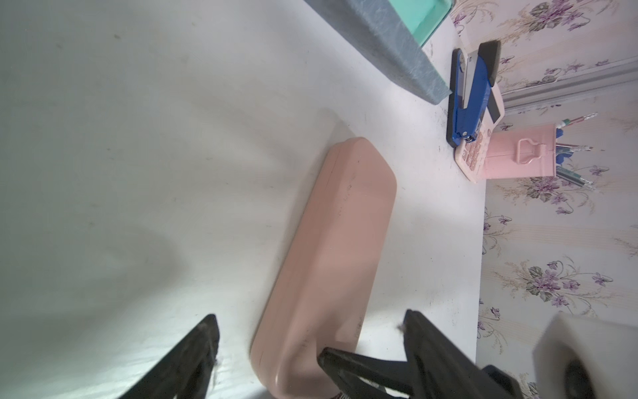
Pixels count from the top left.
### Quick check: fingertips to the beige case located at (317, 302), along the approach axis, how far? Round it.
Around 3cm.

